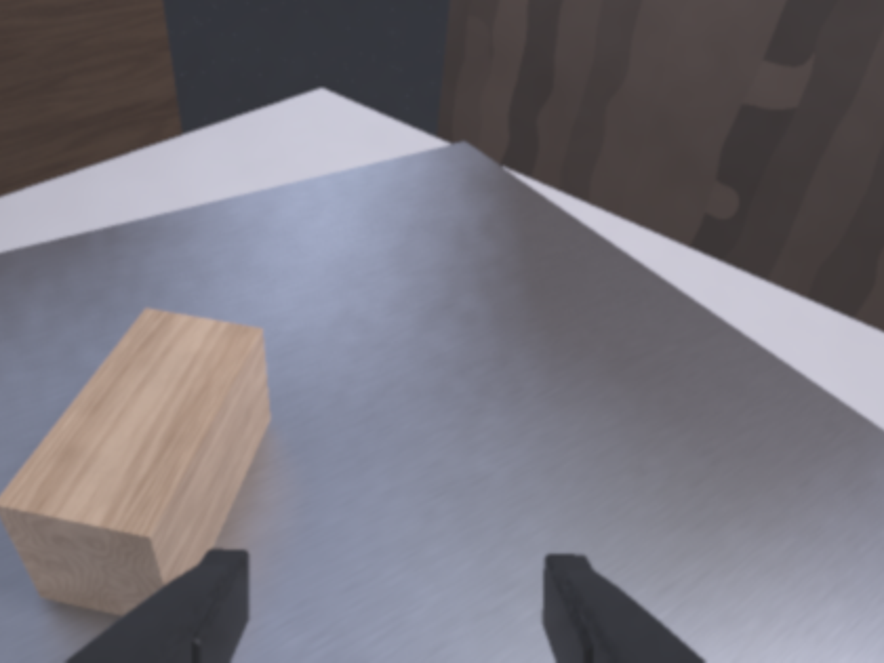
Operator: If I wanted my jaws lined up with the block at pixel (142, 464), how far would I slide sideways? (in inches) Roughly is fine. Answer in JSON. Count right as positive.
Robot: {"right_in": -3}
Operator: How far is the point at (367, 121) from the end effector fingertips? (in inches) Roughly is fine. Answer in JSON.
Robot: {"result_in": 17}
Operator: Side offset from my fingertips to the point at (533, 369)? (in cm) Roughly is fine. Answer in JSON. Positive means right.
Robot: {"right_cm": 6}
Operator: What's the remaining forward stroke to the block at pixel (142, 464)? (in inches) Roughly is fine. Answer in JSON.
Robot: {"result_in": 2}
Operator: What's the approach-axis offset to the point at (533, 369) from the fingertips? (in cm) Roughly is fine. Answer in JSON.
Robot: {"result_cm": 17}
